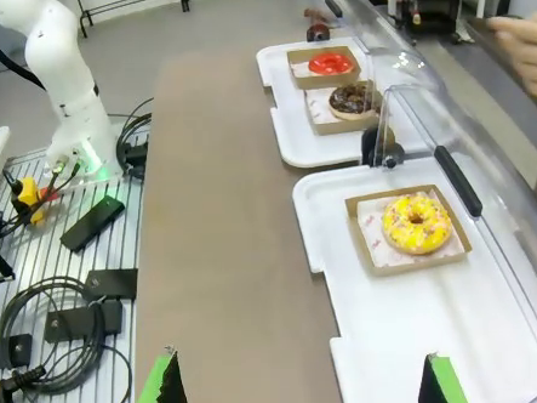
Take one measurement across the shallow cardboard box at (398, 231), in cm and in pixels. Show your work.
Physical size ≈ 15.0 cm
Edge pixels: (354, 240), (458, 219)
Apparent size = √((458 − 354)² + (240 − 219)²) = 106 px
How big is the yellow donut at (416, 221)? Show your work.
Physical size ≈ 9.4 cm
Edge pixels: (383, 224), (451, 224)
Apparent size = 451 − 383 = 68 px
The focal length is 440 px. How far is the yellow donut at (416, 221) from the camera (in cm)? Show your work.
Distance = focal length × physical size ÷ apparent size = 440 × 9.4 ÷ 68 = 60.8 cm
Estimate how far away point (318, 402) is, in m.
0.468
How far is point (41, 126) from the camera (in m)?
2.596
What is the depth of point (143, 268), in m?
0.615
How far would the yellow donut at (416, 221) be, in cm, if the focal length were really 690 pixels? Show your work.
Distance = focal length × physical size ÷ apparent size = 690 × 9.4 ÷ 68 = 95.4 cm
